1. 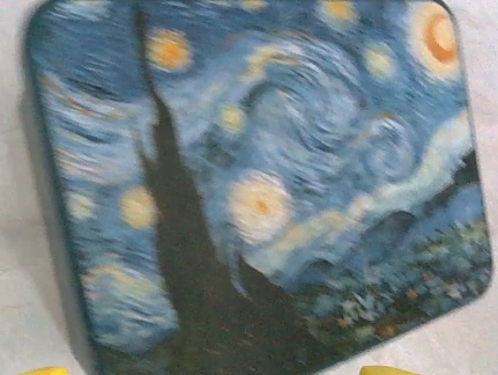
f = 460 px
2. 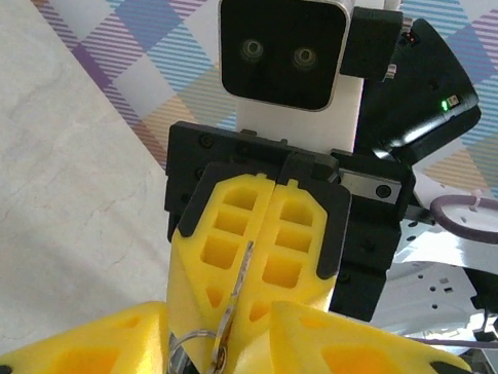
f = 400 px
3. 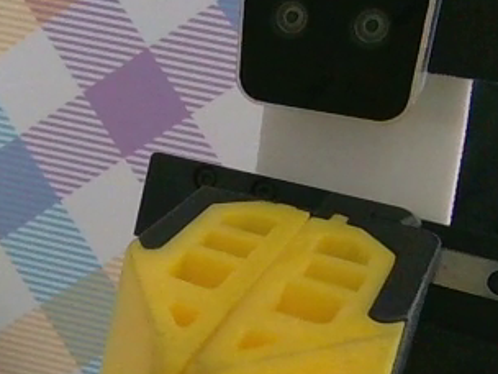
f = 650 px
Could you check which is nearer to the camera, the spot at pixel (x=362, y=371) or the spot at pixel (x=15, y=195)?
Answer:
the spot at pixel (x=362, y=371)
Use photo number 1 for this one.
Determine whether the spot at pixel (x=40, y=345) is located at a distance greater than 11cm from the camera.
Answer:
yep
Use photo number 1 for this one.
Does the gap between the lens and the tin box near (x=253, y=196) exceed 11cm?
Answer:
yep
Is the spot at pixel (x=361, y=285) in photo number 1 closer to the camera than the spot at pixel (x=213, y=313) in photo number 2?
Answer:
nope
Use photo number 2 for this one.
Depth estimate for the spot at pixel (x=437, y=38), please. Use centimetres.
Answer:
20.5cm
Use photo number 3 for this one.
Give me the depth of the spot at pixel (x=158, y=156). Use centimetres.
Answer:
16.9cm
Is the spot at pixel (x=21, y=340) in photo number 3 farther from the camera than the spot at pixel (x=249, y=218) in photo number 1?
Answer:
yep
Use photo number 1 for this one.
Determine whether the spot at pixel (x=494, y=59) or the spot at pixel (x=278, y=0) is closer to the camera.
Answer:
the spot at pixel (x=278, y=0)
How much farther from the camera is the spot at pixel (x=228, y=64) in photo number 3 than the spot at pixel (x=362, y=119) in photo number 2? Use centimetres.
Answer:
51.2cm
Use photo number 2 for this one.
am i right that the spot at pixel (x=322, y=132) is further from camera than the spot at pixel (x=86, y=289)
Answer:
nope
